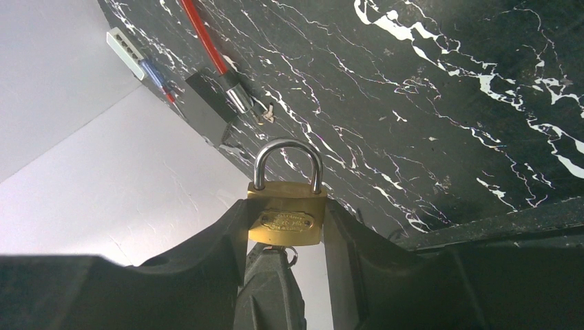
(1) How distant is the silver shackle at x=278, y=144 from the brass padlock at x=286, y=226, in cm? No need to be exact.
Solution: 4 centimeters
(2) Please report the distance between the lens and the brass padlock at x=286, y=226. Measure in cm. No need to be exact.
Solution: 14 centimeters
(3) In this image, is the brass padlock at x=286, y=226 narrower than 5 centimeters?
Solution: yes
